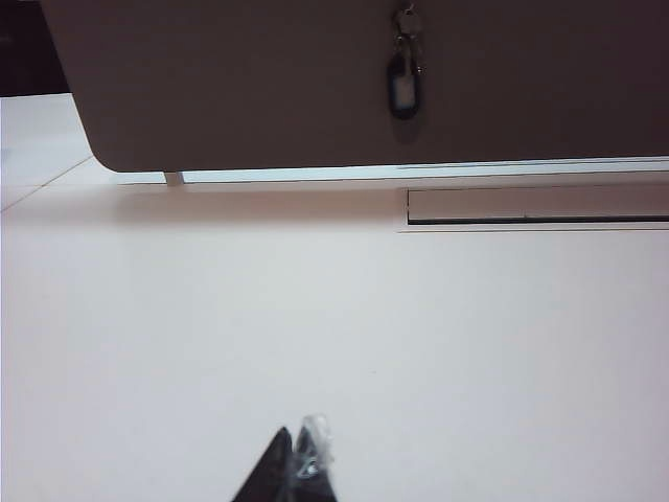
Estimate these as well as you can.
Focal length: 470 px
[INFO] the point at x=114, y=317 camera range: 39.7 centimeters
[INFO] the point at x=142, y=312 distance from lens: 40.1 centimeters
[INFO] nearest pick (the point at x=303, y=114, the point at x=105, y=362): The point at x=105, y=362
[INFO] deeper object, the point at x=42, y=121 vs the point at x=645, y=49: The point at x=42, y=121
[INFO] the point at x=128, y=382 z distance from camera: 32.9 centimeters
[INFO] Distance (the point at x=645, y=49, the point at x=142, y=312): 56.4 centimeters
